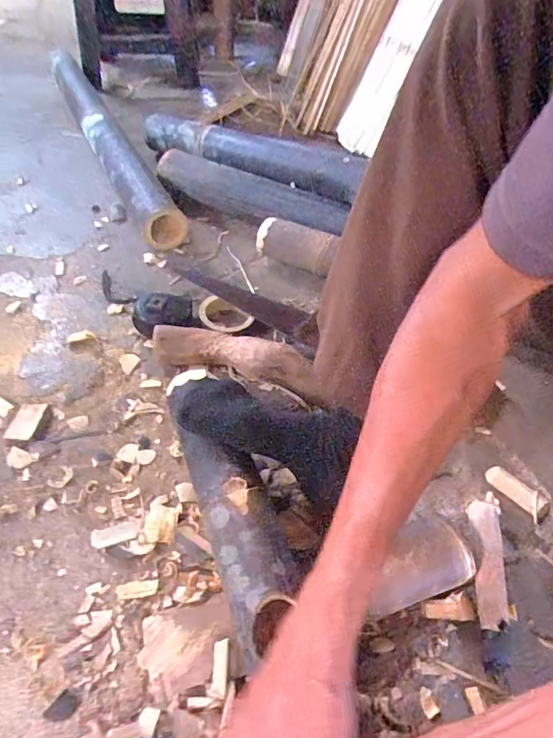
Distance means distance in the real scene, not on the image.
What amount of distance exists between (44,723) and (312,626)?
27.3cm

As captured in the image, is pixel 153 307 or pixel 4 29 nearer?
pixel 153 307

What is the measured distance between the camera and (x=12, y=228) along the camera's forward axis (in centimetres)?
87.7

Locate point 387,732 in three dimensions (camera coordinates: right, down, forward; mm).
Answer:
(90, 297, 380)

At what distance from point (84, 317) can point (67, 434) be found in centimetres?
21.0

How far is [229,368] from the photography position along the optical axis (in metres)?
0.636

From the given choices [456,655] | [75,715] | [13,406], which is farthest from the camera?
[13,406]

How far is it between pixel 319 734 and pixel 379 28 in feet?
4.285

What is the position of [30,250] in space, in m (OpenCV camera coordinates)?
(-0.433, -0.209, 0.823)

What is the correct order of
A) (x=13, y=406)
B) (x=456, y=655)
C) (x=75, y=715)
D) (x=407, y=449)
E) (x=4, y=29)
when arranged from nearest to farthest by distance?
(x=407, y=449) < (x=75, y=715) < (x=456, y=655) < (x=13, y=406) < (x=4, y=29)

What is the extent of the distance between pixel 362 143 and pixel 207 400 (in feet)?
2.806

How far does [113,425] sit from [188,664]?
0.294m

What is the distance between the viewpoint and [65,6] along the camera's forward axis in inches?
79.90

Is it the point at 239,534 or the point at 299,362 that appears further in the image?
the point at 299,362

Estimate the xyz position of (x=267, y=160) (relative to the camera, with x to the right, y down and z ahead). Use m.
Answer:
(-0.016, -0.380, 0.851)

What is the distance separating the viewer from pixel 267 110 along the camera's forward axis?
126.0 centimetres

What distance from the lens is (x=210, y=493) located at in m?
0.430

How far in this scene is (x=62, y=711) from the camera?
0.380 meters

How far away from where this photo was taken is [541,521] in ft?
1.721

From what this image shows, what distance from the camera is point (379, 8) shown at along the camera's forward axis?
1043 millimetres

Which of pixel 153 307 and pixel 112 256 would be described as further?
pixel 112 256

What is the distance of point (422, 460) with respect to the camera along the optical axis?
11.14 inches
